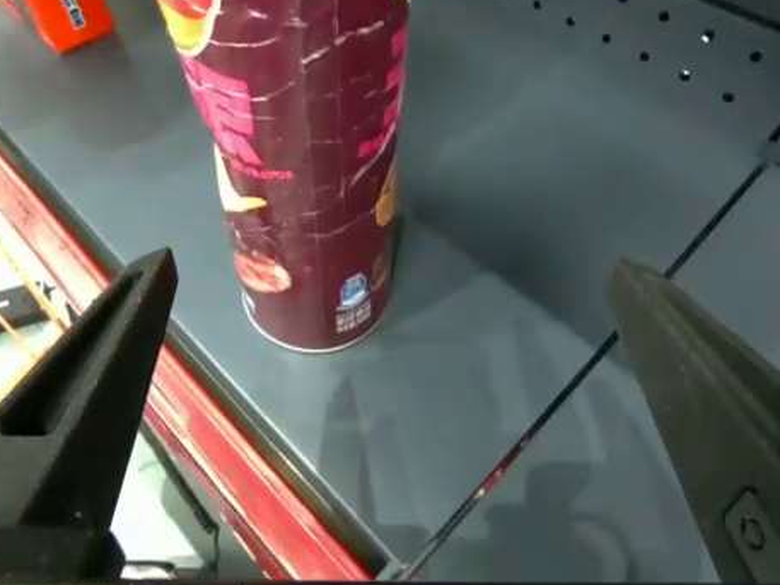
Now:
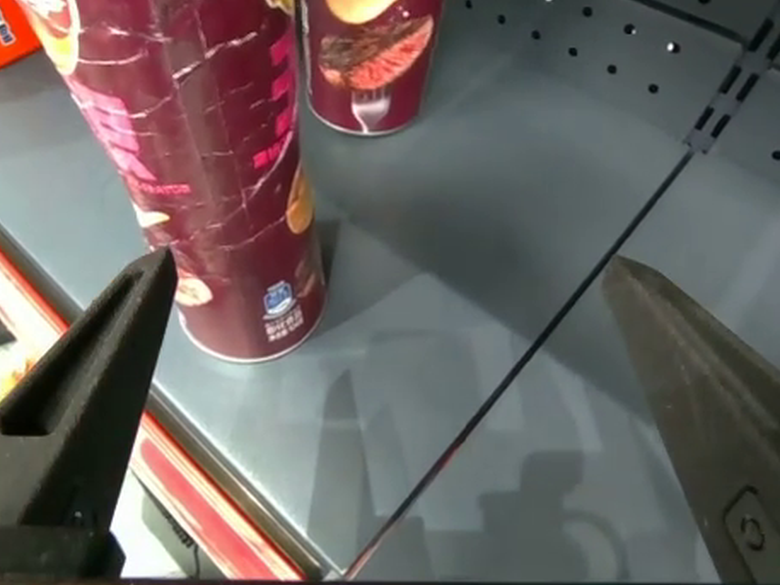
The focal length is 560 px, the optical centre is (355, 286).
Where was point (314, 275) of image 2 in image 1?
[386, 270]
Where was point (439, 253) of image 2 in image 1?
[502, 254]
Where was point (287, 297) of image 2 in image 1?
[361, 290]
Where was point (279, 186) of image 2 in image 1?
[375, 178]
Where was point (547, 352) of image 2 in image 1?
[610, 358]
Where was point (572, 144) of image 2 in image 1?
[639, 151]
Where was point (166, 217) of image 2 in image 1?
[263, 202]
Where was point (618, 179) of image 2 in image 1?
[687, 189]
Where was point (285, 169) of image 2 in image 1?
[383, 161]
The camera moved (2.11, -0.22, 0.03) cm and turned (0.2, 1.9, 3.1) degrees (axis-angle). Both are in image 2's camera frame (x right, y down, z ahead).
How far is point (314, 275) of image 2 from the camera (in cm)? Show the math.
Same point in image 1: (386, 270)
Lens distortion: small
Without the rotation = (386, 270) rotated by (-0.2, -1.9, -3.1) degrees = (367, 271)
Shift in x = 367 - 314 = 53 px
Pixels from centre = 367 - 355 = 12 px
Depth = (focal length * move right - pixels from centre * move ahead) / shift = (560 * 2.11 - 12 * 0.03) / 53 = (1181.6 - 0.36) / 53 = 1181.24 / 53 = 22.3 cm
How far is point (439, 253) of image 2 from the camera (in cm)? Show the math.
Same point in image 1: (502, 254)
Lens distortion: small
Without the rotation = (502, 254) rotated by (-0.2, -1.9, -3.1) degrees = (480, 249)
Shift in x = 480 - 439 = 41 px
Pixels from centre = 480 - 355 = 125 px
Depth = (focal length * move right - pixels from centre * move ahead) / shift = (560 * 2.11 - 125 * 0.03) / 41 = (1181.6 - 3.75) / 41 = 1177.85 / 41 = 28.7 cm
